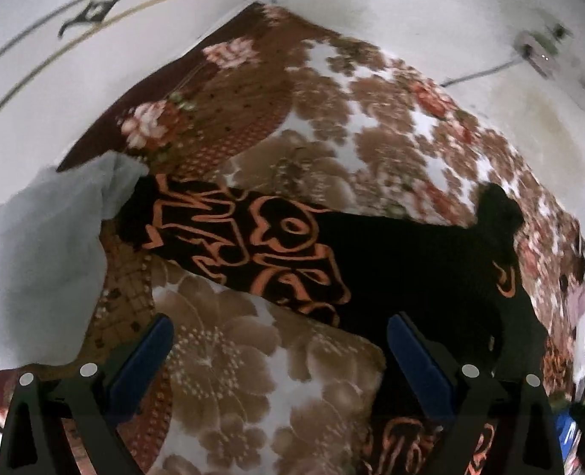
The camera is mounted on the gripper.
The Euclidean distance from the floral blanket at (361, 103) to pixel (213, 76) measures 14 in.
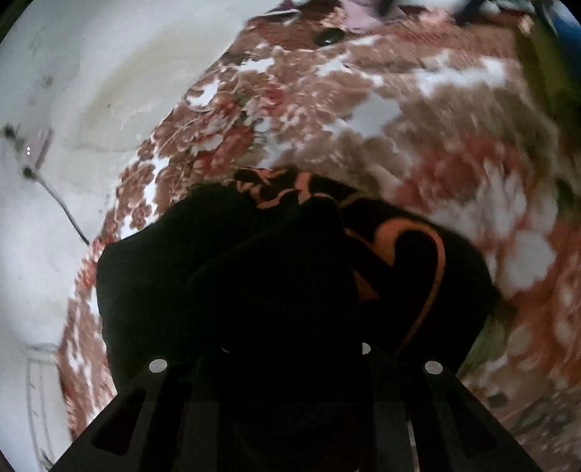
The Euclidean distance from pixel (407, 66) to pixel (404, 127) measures 7 in.
